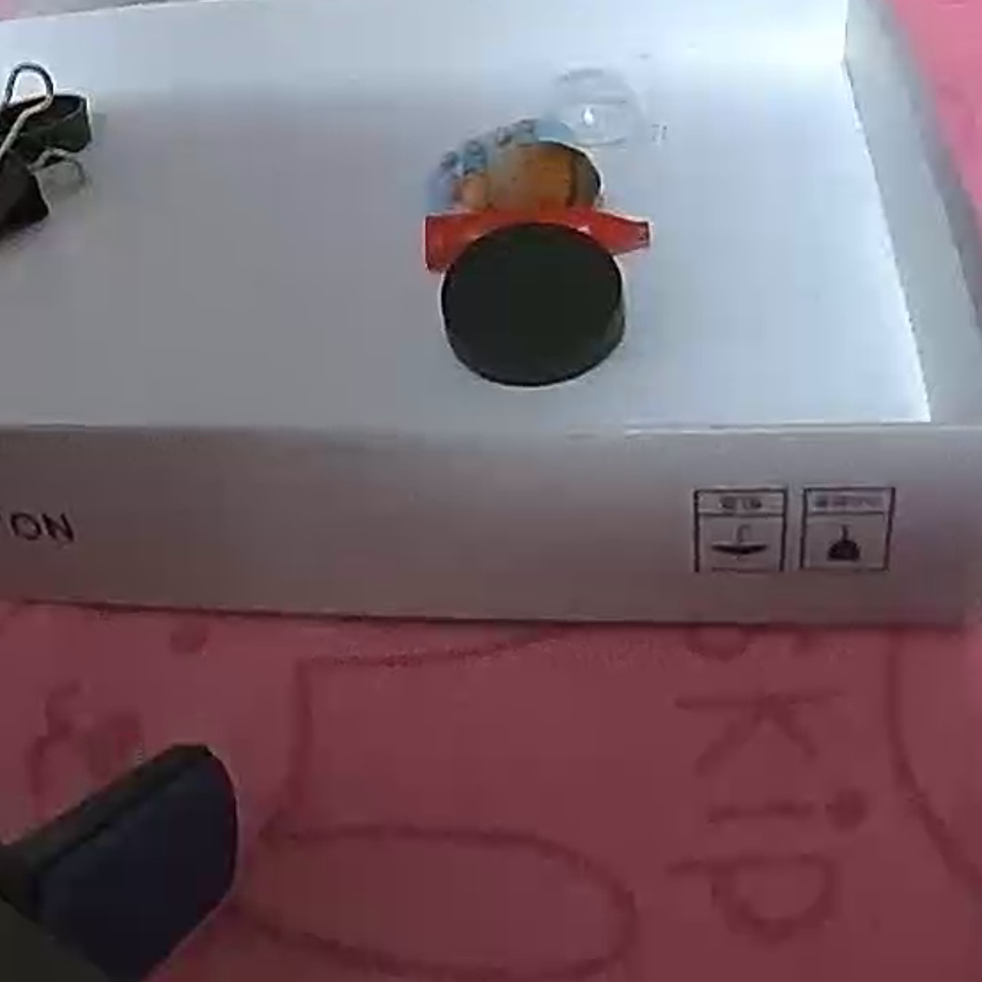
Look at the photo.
Would a finger opening of 7cm be wide enough for the black disc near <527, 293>?
(A) No
(B) Yes
B
Going by the photo, to move the shallow grey box near <202, 390> to where the black disc is, would you go right or left?
(A) left
(B) right
B
